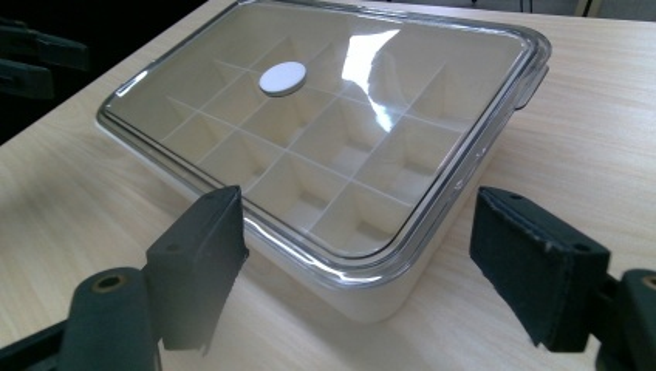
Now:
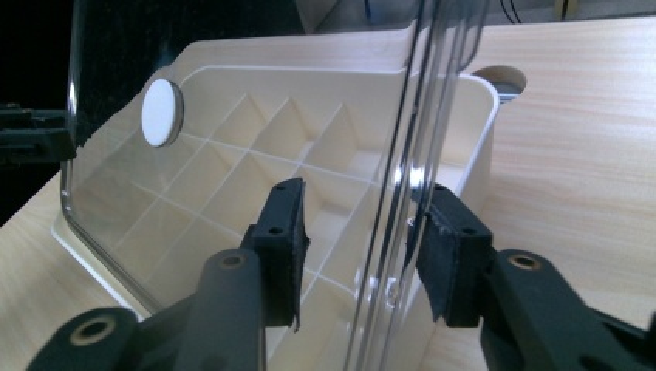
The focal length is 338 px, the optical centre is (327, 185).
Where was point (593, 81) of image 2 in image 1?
[605, 69]
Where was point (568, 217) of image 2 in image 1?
[566, 172]
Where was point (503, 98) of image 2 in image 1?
hidden
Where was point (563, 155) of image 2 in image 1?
[569, 124]
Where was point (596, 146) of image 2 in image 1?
[599, 120]
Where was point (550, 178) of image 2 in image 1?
[555, 141]
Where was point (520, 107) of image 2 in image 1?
hidden
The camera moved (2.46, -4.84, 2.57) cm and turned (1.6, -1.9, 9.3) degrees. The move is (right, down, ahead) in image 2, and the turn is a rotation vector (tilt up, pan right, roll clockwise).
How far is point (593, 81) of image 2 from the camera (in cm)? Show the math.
In image 1: (605, 69)
Lens distortion: small
With the camera's turn undone = (605, 69) rotated by (-1.6, 1.9, -9.3) degrees = (599, 32)
Disparity in y = 32 - 81 = -49 px
Pixels from centre = 32 - 185 = -153 px
Depth = (focal length * move down - pixels from centre * move ahead) / disparity = (338 * (-4.84) - (-153) * 2.57) / (-49) = (-1635.92 - (-393.21)) / (-49) = -1242.71 / (-49) = 25.4 cm
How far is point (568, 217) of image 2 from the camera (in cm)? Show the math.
In image 1: (566, 172)
Lens distortion: small
With the camera's turn undone = (566, 172) rotated by (-1.6, 1.9, -9.3) degrees = (578, 141)
Disparity in y = 141 - 217 = -76 px
Pixels from centre = 141 - 185 = -44 px
Depth = (focal length * move down - pixels from centre * move ahead) / disparity = (338 * (-4.84) - (-44) * 2.57) / (-76) = (-1635.92 - (-113.08)) / (-76) = -1522.84 / (-76) = 20.0 cm
